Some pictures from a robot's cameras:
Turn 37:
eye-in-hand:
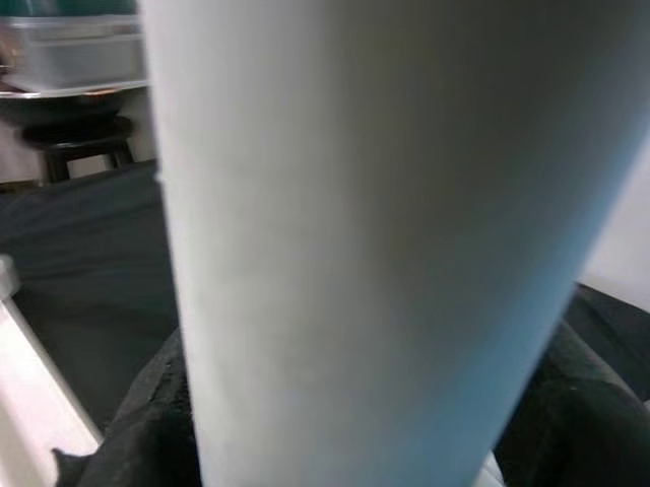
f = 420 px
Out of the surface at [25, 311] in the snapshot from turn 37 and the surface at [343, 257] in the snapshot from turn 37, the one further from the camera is the surface at [25, 311] in the snapshot from turn 37.
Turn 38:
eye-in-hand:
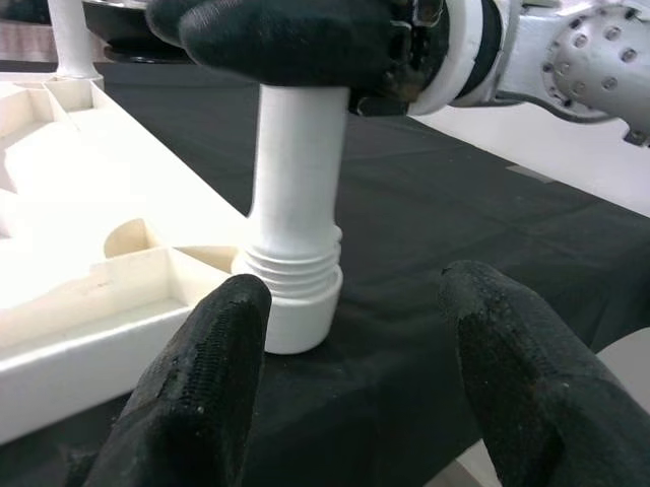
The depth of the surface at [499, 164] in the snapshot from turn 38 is 60.5 centimetres.
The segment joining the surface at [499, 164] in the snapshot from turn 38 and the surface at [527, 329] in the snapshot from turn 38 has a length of 59.2 centimetres.
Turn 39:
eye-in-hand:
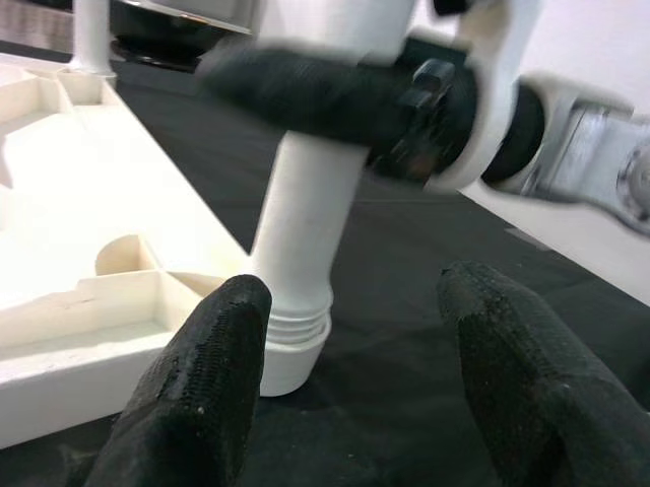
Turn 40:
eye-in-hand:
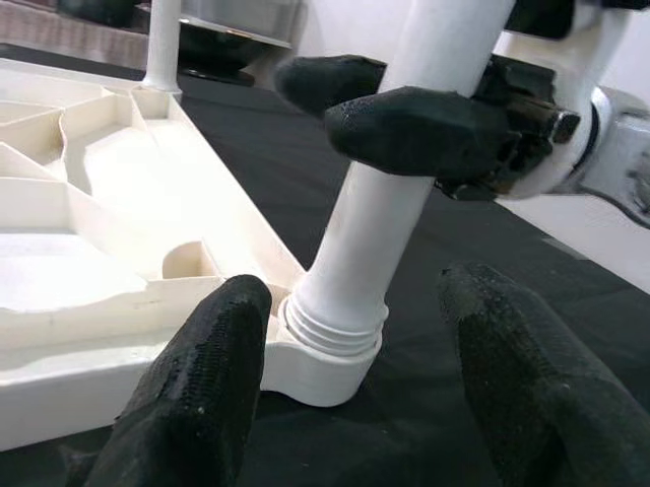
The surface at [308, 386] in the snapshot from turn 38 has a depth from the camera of 21.0 centimetres.
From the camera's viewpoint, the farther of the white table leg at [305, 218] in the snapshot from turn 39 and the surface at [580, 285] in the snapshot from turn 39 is the surface at [580, 285] in the snapshot from turn 39.
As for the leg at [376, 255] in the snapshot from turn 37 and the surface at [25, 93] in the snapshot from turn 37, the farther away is the surface at [25, 93] in the snapshot from turn 37.
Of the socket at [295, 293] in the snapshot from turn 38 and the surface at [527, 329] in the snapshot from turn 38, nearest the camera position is the surface at [527, 329] in the snapshot from turn 38.
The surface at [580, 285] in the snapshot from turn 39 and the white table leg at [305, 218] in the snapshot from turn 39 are 49.6 centimetres apart.
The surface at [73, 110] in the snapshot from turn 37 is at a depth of 80.9 centimetres.
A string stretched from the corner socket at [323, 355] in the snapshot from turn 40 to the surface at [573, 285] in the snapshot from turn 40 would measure 41.0 centimetres.
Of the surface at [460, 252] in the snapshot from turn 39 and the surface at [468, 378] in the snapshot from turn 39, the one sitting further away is the surface at [460, 252] in the snapshot from turn 39.
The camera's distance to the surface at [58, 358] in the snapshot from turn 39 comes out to 15.6 centimetres.
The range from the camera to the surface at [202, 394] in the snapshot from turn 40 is 6.1 centimetres.
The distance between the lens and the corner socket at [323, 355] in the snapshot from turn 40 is 20.4 centimetres.
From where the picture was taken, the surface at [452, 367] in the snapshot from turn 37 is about 6.0 centimetres away.
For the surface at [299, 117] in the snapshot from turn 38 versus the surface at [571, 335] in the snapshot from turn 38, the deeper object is the surface at [299, 117] in the snapshot from turn 38.
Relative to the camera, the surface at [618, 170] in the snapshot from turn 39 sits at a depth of 17.4 centimetres.
